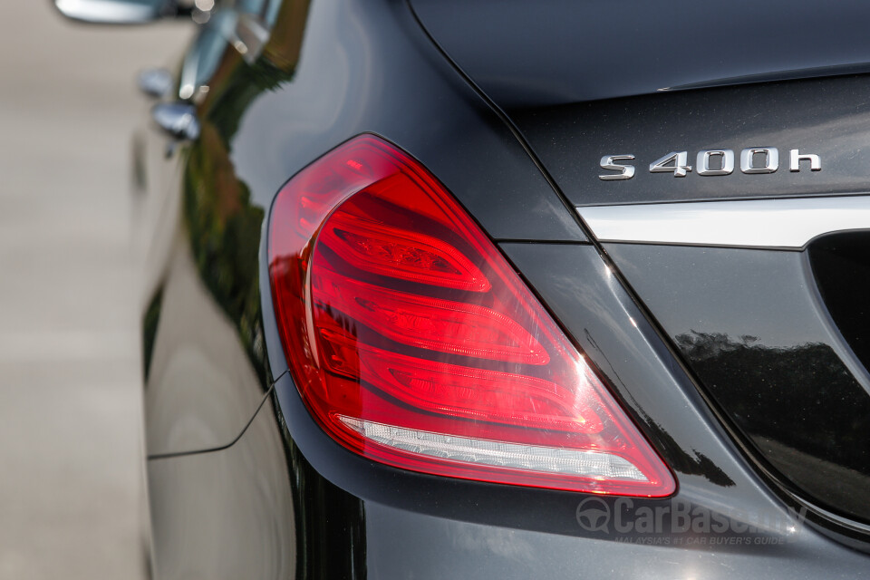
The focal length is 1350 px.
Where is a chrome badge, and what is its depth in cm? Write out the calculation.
Position in the image: (712, 163)
Opposite edges: (602, 167), (821, 159)
Span in pixels = √((821 - 602)² + (167 - 159)²) = 219 px
Real span ≈ 19.3 cm
Depth = focal length × real span / span in pixels = 1350 × 19.3 / 219 = 119.0 cm
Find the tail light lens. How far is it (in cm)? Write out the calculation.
Position in the image: (435, 336)
Opposite edges: (280, 192), (669, 494)
Span in pixels = √((669 - 280)² + (494 - 192)²) = 492 px
Real span ≈ 44.9 cm
Depth = focal length × real span / span in pixels = 1350 × 44.9 / 492 = 123.2 cm
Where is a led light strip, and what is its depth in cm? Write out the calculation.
Position in the image: (498, 453)
Opposite edges: (338, 418), (645, 478)
Span in pixels = √((645 - 338)² + (478 - 418)²) = 313 px
Real span ≈ 28.4 cm
Depth = focal length × real span / span in pixels = 1350 × 28.4 / 313 = 122.5 cm
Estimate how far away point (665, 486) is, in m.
1.202
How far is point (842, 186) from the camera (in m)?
1.162
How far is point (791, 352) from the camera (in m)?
1.187
